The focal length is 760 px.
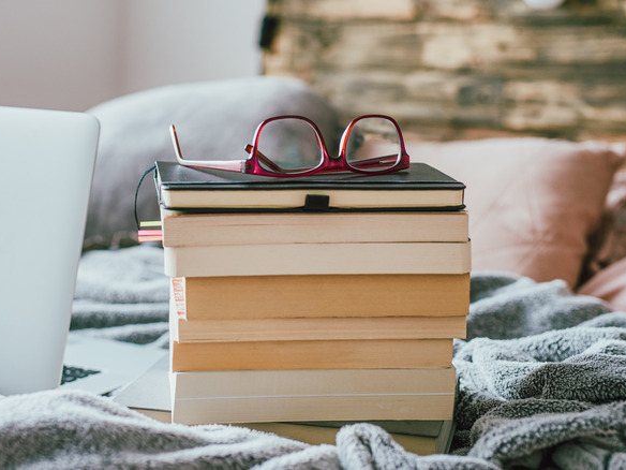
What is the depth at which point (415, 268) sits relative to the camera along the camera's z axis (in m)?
0.65

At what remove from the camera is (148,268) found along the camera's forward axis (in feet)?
4.81

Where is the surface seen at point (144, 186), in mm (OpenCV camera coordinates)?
(-376, -109, 1688)

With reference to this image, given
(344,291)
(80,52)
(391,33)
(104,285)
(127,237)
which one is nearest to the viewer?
(344,291)

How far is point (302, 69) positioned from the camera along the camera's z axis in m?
2.23

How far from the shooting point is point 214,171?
0.69 metres

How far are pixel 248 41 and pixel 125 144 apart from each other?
897 mm

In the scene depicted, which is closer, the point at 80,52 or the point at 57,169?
the point at 57,169

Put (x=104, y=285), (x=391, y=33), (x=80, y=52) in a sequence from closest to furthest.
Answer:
(x=104, y=285), (x=391, y=33), (x=80, y=52)

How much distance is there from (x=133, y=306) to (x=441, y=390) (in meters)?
0.68

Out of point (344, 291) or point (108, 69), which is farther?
point (108, 69)

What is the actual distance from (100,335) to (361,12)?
1.35 metres

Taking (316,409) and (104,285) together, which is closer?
(316,409)

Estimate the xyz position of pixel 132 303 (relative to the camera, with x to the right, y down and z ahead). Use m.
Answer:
(-0.30, 0.11, 1.27)

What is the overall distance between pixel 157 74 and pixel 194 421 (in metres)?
2.18

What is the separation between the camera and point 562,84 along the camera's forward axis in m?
1.90

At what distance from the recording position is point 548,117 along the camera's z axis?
1930 mm

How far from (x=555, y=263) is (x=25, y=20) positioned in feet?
5.57

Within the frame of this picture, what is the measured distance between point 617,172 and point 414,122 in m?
0.61

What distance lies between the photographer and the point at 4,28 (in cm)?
217

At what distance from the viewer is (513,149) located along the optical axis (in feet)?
5.08

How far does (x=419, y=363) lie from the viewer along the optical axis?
67 centimetres

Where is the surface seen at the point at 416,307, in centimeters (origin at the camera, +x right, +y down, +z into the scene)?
(9, 6, 66)
